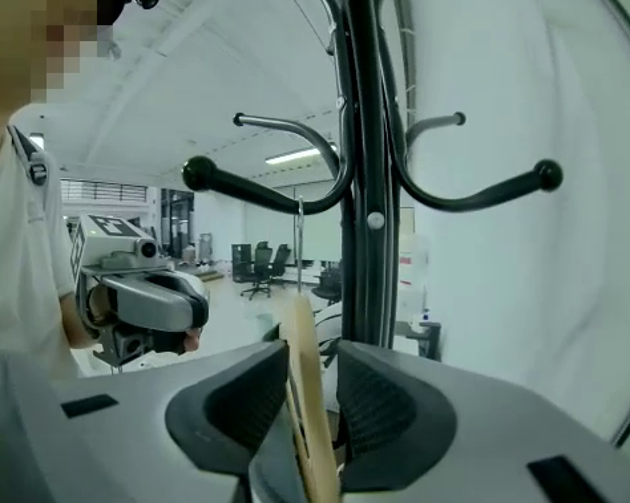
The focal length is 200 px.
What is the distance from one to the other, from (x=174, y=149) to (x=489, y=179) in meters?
4.20

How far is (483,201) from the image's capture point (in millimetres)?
113

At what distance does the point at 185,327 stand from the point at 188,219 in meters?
5.31

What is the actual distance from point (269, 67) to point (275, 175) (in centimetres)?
327.5

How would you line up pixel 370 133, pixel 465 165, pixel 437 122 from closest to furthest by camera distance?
1. pixel 370 133
2. pixel 437 122
3. pixel 465 165

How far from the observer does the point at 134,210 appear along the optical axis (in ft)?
13.14

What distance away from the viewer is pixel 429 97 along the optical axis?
1.01m

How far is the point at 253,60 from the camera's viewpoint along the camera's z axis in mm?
1321

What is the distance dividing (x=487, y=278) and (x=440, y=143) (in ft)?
2.96

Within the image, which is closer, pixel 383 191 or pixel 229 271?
pixel 383 191

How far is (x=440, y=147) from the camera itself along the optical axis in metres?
0.98

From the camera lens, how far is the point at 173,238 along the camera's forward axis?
4.37m

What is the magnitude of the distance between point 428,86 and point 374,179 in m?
1.49

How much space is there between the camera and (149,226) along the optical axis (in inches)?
163.83

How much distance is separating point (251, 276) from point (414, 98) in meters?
4.22

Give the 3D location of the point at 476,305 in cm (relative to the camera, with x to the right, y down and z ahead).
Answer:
(47.9, 16.6, 50.2)

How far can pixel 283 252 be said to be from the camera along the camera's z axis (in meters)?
4.72

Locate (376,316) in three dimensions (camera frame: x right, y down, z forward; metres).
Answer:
(0.048, 0.051, 0.150)

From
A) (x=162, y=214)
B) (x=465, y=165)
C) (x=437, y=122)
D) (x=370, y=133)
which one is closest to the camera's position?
(x=370, y=133)

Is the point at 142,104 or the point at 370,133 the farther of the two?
the point at 142,104

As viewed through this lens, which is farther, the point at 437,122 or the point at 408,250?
the point at 408,250

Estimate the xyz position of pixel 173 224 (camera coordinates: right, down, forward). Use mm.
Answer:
(-3538, -640, 4346)

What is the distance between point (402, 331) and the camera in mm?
1143
